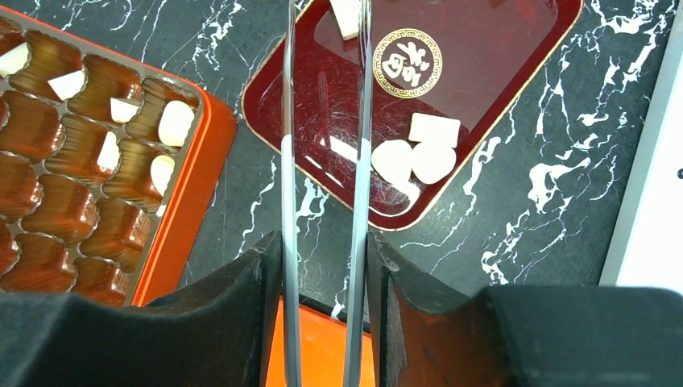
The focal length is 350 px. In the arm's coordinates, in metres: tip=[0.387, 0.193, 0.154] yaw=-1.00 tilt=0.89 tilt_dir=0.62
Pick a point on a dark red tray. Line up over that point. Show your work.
Dark red tray: at (499, 89)
Going straight down, the gripper lands at: (341, 221)
Offset right in the image ≈ 0.127 m
Offset up in the image ≈ 0.104 m
Image right, in the arm's axes = (cos(yaw), sin(yaw)) = (cos(-1.00), sin(-1.00)) = (0.540, -0.841)
Image up, in the arm's axes = (-sin(yaw), cos(yaw)) = (0.841, 0.540)
Move = offset right × image right + offset up × image up = 0.127 × (0.540, -0.841) + 0.104 × (0.841, 0.540) = (0.156, -0.051) m
Target = tip + move = (0.387, 0.193) + (0.156, -0.051) = (0.543, 0.142) m
Length of the move = √(0.156² + (-0.051)²) = 0.164 m
Lined up before the move (within 0.02 m)? 0.164 ≥ 0.02, so no
